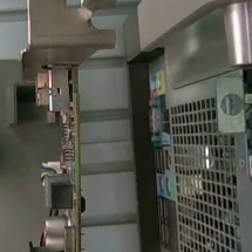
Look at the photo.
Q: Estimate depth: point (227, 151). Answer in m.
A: Approximately 0.230 metres.
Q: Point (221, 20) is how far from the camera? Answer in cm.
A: Approximately 21.5 centimetres.
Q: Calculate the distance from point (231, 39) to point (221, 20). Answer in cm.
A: Approximately 1.1 centimetres.
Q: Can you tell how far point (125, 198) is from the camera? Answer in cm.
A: Approximately 35.6 centimetres.
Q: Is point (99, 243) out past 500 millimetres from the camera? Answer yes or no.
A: No.
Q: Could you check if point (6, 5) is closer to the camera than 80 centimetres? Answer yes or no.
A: Yes.
